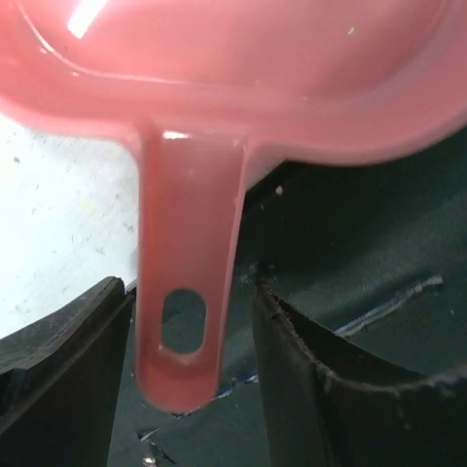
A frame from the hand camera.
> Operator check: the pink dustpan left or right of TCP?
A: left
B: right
B
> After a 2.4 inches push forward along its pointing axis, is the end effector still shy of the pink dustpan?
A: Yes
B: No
B
